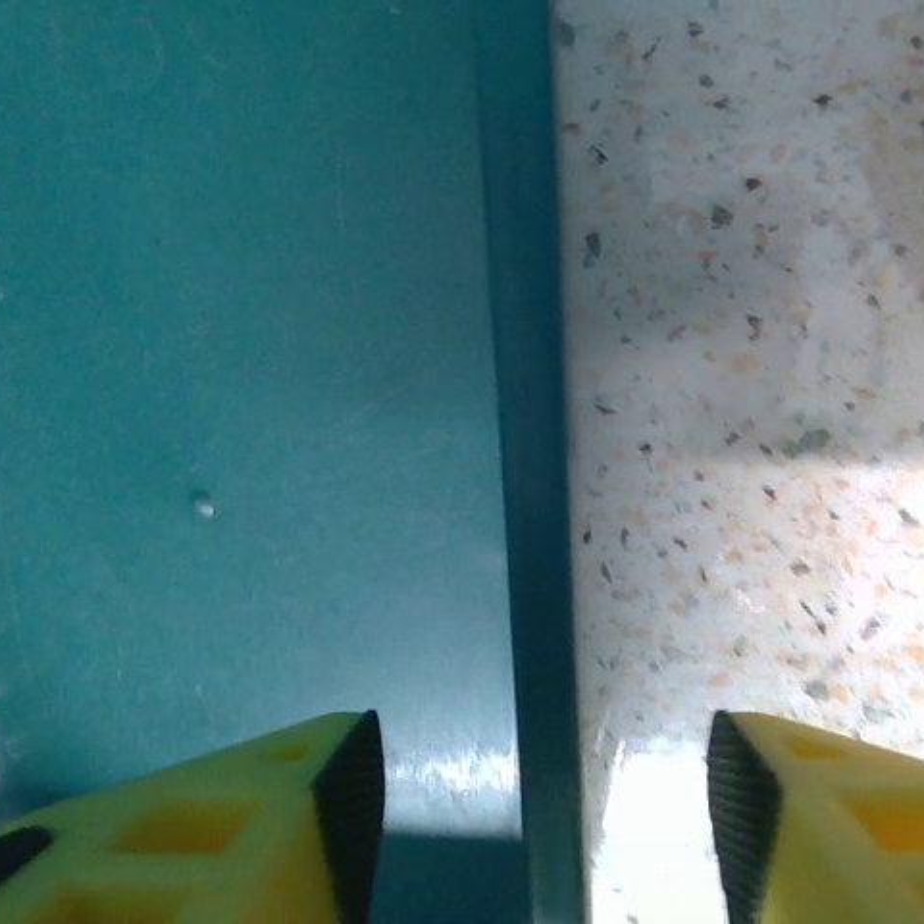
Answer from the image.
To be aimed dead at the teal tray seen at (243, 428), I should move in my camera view up.
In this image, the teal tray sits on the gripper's left.
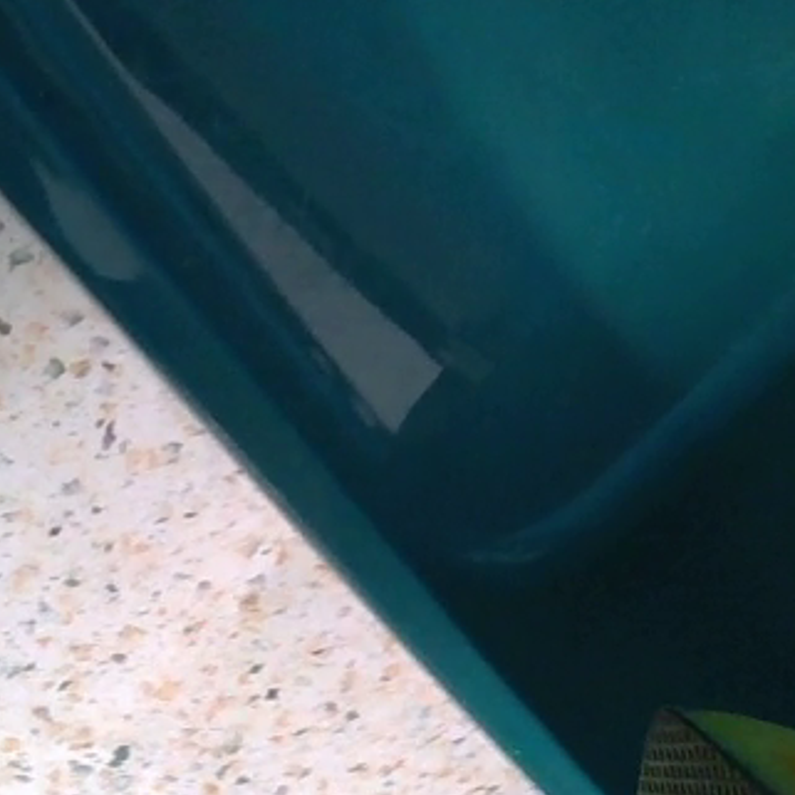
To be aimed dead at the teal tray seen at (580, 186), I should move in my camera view up.
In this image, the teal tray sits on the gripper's right.
